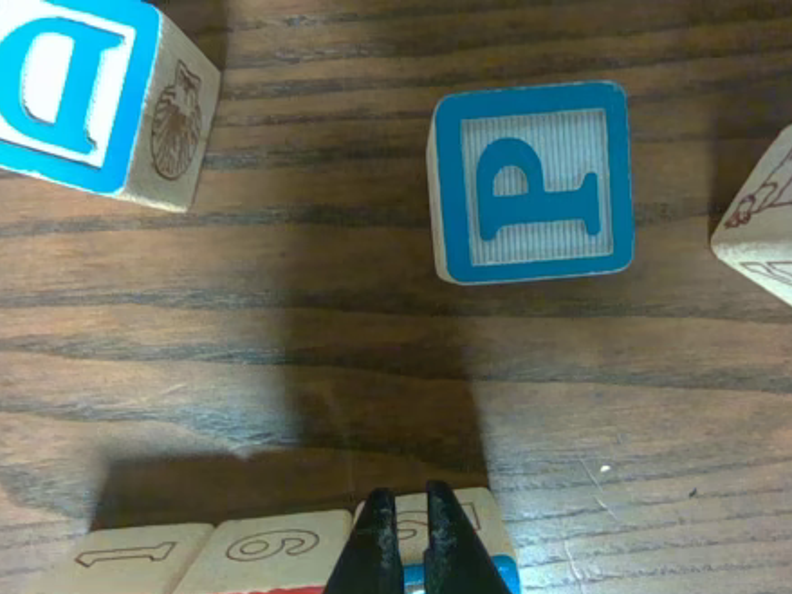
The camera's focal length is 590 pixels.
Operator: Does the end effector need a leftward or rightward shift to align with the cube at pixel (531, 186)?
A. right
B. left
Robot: A.
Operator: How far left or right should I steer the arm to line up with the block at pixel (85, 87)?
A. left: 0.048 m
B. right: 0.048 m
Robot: A.
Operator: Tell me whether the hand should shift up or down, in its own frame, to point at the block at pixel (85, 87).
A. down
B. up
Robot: B.
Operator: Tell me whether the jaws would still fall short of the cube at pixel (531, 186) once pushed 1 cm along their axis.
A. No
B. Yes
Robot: B.
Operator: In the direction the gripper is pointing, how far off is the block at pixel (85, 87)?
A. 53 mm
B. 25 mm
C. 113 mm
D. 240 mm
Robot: B.
